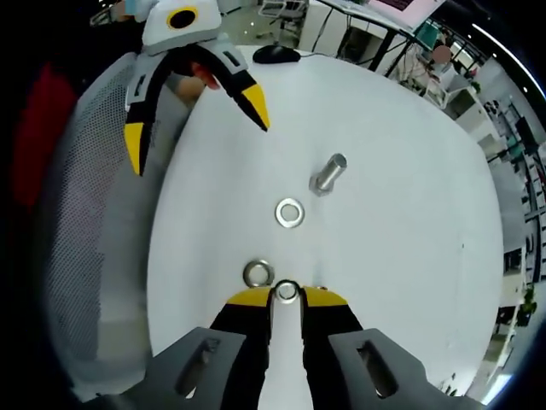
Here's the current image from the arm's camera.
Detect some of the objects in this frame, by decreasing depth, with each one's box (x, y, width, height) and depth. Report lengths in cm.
- silver metal washer: [276, 198, 29, 30]; 22.0 cm
- silver metal washer: [242, 260, 33, 28]; 19.3 cm
- silver metal washer: [274, 279, 25, 25]; 12.9 cm

